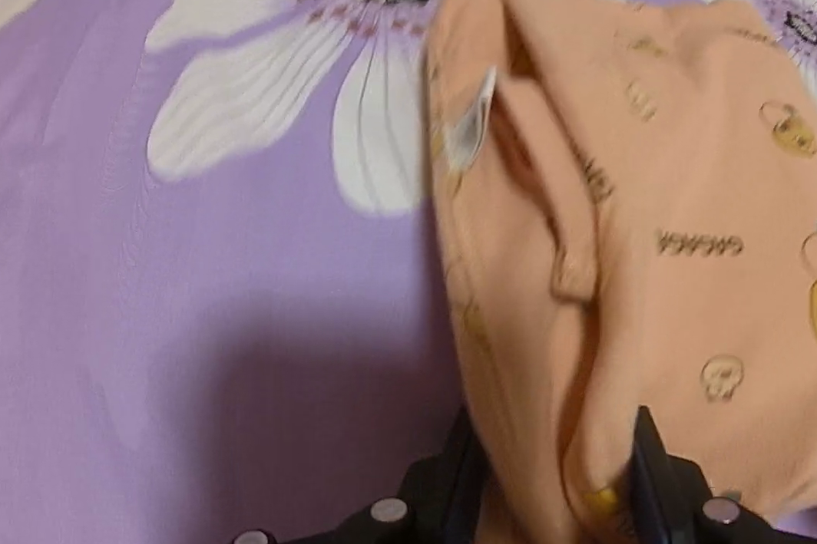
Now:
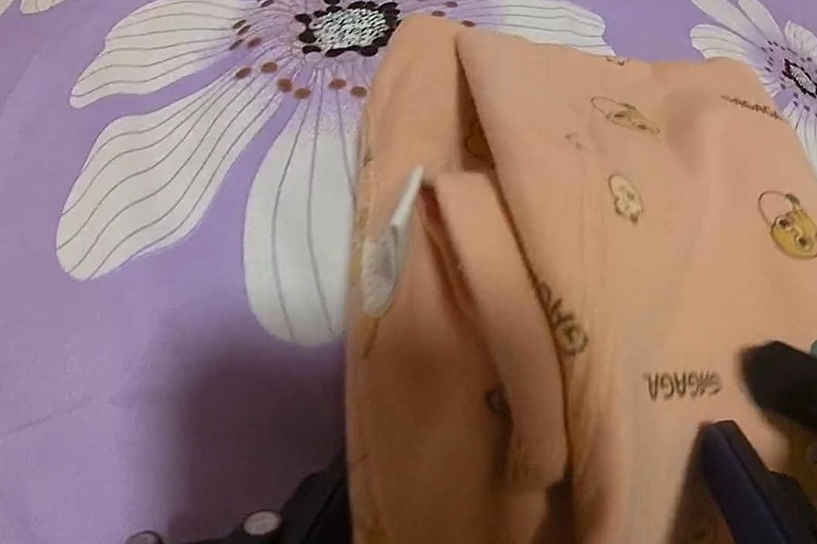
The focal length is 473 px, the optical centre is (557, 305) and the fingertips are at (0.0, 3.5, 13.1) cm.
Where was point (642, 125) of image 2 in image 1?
[656, 52]
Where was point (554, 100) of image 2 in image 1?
[583, 33]
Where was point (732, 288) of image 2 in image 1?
[736, 172]
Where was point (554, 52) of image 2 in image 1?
out of view
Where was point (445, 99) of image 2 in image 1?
[495, 31]
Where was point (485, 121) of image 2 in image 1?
[529, 46]
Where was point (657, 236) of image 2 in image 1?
[669, 131]
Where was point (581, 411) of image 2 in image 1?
[607, 243]
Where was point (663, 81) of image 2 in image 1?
[673, 22]
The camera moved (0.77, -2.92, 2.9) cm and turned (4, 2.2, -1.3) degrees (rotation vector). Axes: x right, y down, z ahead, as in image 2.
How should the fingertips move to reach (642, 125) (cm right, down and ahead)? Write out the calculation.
Same point in image 1: (656, 52)
Lens distortion: too large to triangulate
Depth by eye ≈ 14.5 cm
Right of the camera ≈ 2.8 cm
Down from the camera ≈ -5.9 cm
Offset = (right, down, depth) - fingertips = (2.8, -5.9, 14.5) - (0.0, 3.5, 13.1) = (2.8, -9.4, 1.4) cm
Between the fingers? no
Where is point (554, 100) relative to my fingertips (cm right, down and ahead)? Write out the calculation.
Same point in image 1: (583, 33)
Lens distortion: too large to triangulate
Depth by eye ≈ 12.6 cm
Right of the camera ≈ -0.1 cm
Down from the camera ≈ -5.8 cm
Offset = (right, down, depth) - fingertips = (-0.1, -5.8, 12.6) - (0.0, 3.5, 13.1) = (-0.1, -9.3, -0.5) cm
Between the fingers? no
